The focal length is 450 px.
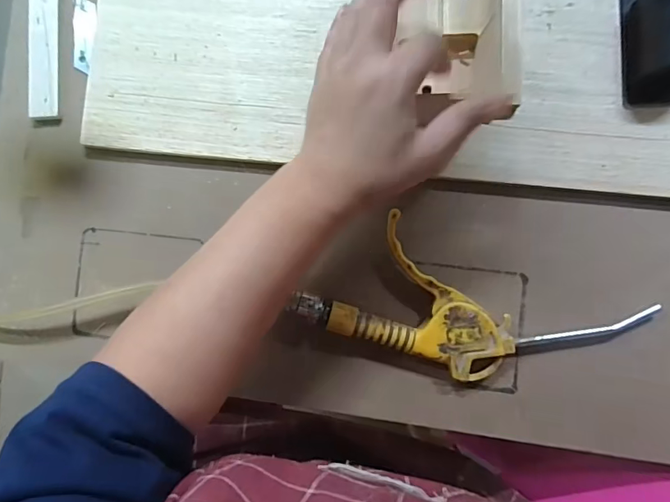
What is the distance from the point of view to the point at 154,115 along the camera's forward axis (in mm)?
326

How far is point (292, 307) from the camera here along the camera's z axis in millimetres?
307

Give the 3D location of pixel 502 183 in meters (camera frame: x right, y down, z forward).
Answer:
(0.115, -0.047, 0.327)

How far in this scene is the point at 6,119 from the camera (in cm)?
32.5

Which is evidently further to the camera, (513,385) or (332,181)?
(513,385)

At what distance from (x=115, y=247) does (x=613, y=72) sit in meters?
0.383

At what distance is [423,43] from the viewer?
0.239 m

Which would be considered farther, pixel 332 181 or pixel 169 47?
pixel 169 47

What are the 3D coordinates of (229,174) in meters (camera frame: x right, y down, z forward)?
(-0.081, -0.059, 0.333)

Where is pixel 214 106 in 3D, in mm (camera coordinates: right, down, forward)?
(-92, -109, 327)

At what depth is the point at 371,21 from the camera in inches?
9.44

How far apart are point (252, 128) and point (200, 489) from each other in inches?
9.46

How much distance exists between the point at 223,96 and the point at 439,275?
0.208 meters

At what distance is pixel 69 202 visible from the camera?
13.02 inches

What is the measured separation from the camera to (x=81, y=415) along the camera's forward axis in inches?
8.06

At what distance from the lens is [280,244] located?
0.789ft

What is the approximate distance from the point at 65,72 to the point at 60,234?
12.9 centimetres

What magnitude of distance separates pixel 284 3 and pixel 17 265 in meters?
0.294

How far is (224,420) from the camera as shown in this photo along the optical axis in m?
0.373

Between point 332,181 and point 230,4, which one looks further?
point 230,4

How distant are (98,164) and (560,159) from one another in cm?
33.9
